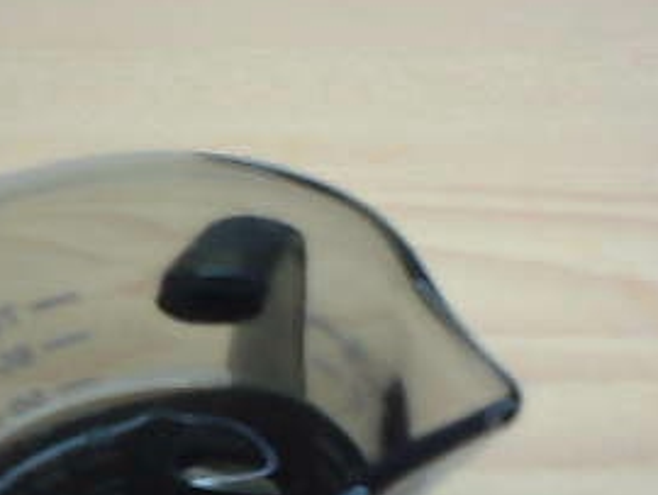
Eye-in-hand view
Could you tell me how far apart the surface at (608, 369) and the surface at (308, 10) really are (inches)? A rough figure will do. Around 6 inches, point to point.
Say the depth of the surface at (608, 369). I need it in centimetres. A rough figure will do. I'd say 17 centimetres.
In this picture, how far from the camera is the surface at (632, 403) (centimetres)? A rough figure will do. Approximately 16 centimetres.
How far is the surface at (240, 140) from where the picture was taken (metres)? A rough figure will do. Its depth is about 0.24 metres.
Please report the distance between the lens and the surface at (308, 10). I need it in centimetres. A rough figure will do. Close to 29 centimetres.
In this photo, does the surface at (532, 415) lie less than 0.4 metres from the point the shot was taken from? Yes
